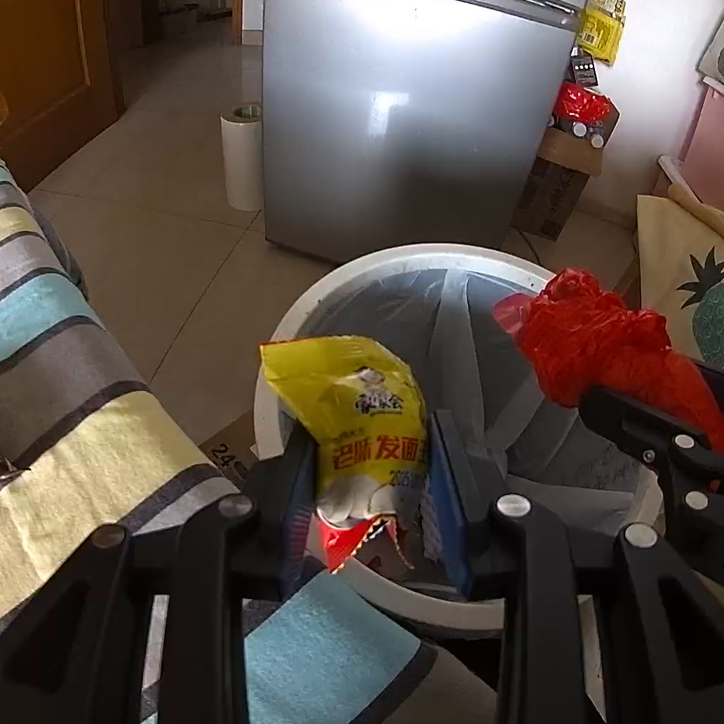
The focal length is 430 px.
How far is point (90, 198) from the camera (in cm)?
102.4
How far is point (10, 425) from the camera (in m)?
0.131
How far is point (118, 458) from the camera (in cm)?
13.5
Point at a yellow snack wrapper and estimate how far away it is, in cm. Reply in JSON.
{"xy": [360, 401], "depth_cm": 10.4}
